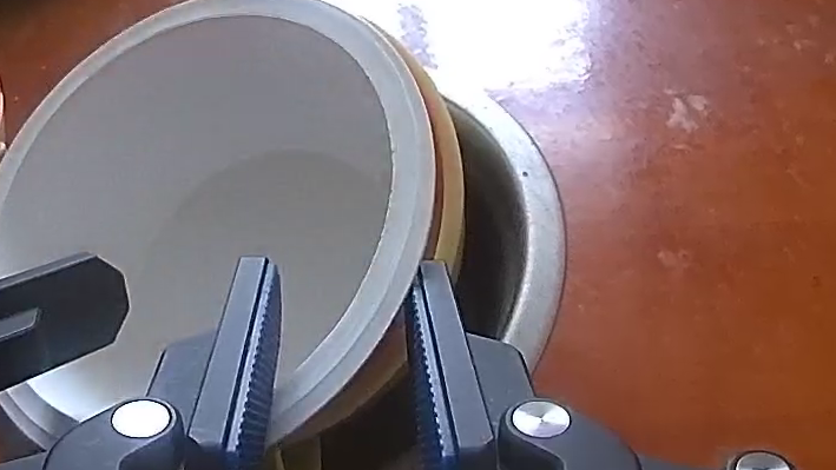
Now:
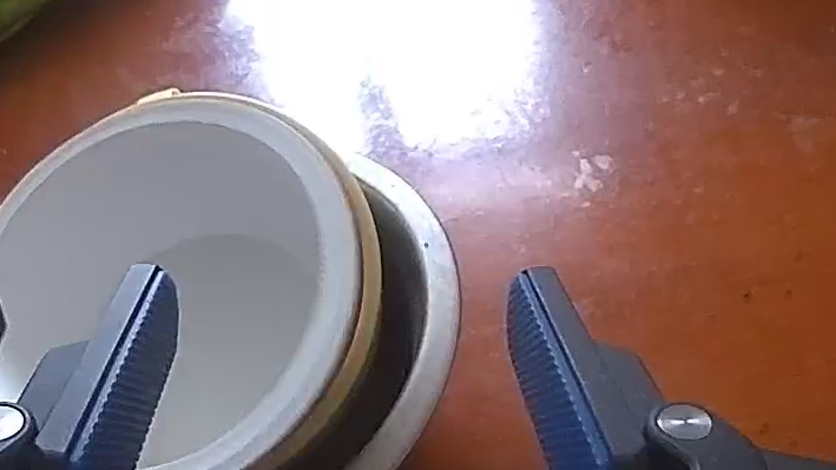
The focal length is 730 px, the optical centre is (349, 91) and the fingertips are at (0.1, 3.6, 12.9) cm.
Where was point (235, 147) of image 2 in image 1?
[298, 47]
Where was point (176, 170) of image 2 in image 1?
[230, 76]
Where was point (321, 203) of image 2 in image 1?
[396, 116]
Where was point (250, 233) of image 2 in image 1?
[312, 150]
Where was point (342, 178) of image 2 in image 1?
[424, 89]
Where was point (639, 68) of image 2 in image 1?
[732, 9]
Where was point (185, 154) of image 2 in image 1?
[241, 57]
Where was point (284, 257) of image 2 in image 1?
[351, 177]
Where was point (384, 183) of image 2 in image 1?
[472, 102]
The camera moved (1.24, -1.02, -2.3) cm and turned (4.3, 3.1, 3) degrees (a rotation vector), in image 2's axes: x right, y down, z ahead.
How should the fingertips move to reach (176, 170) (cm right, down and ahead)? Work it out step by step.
Match in image 1: (230, 76)
Lens distortion: small
Without the rotation = (230, 76) rotated by (-4.3, -3.1, -3) degrees = (190, 138)
Disparity in y = 138 - 170 = -32 px
Pixels from centre = 138 - 91 = 47 px
Depth = (focal length × move down - pixels from centre × move ahead) / disparity = (730 × (-1.02) - 47 × (-2.3)) / (-32) = (-744.6 - (-108.1)) / (-32) = -636.5 / (-32) = 19.9 cm
Right of the camera = (x - centre x) × depth / focal length = (176 - 349) × 19.9 / 730 = -4.7 cm
Down from the camera = (y - centre y) × depth / focal length = (170 - 91) × 19.9 / 730 = 2.2 cm
From the fingertips = (right, down, depth) - fingertips = (-4.7, 2.2, 19.9) - (0.1, 3.6, 12.9) = (-4.8, -1.4, 7.0) cm
If I closed now, would that point be between the fingertips? no
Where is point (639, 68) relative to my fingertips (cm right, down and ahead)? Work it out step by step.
Match in image 1: (732, 9)
Lens distortion: too large to triangulate
Estimated depth ≈ 28.7 cm
Right of the camera ≈ 12.1 cm
Down from the camera ≈ -0.9 cm
From the fingertips = (right, down, depth) - fingertips = (12.1, -0.9, 28.7) - (0.1, 3.6, 12.9) = (12.0, -4.5, 15.8) cm
If I closed now, would that point be between the fingertips? no
